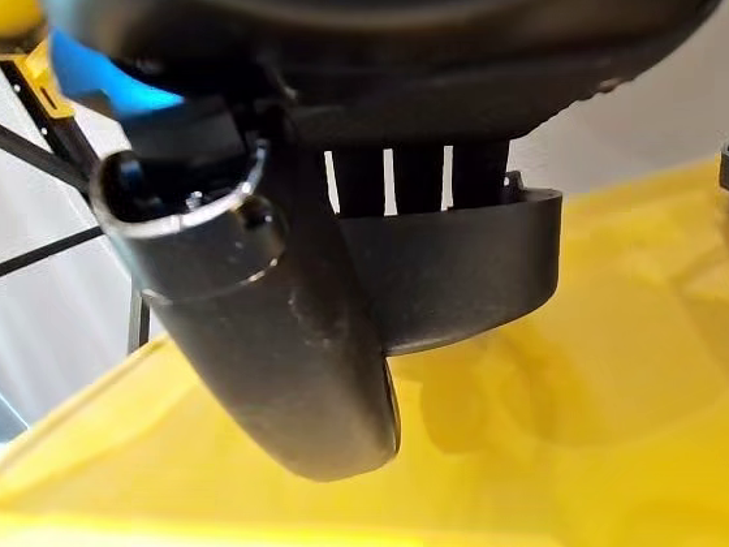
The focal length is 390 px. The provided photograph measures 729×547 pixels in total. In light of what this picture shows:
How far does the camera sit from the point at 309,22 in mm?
44

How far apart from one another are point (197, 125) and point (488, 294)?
64 millimetres

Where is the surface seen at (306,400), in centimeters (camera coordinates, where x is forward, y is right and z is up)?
(6.3, -0.9, -2.0)

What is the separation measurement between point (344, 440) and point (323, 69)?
0.059 metres

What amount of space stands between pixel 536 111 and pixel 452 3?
0.029m

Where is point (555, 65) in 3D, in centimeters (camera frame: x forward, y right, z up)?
(5.5, 2.7, 2.9)

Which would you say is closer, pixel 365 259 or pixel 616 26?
pixel 616 26

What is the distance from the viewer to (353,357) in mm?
64

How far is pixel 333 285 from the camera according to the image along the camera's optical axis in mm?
61

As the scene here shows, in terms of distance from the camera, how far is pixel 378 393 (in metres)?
0.070

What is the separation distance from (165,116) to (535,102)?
5.4cm

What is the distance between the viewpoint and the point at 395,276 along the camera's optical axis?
0.266 ft

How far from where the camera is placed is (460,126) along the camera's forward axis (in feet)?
0.227

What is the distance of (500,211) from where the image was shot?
0.084 meters

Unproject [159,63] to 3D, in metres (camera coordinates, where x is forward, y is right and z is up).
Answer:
(0.051, -0.025, 0.026)

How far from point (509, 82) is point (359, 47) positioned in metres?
0.023

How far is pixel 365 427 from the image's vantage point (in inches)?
2.75

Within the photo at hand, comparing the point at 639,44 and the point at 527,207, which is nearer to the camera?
the point at 639,44

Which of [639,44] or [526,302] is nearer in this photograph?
[639,44]

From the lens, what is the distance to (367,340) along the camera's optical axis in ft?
0.223
